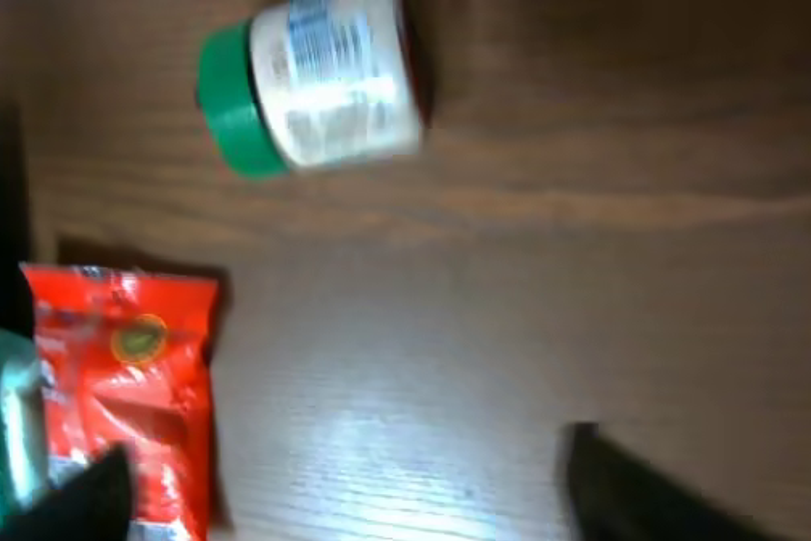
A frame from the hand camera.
### Can you tell me which way the gripper should slide sideways to avoid the green lid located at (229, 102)?
right

### Is the straight-line distance from the robot's fingertips to the jar more than 100 mm?
yes

### If the gripper moves 110 mm straight forward, do its fingertips undershoot the position level with the green lid?
yes

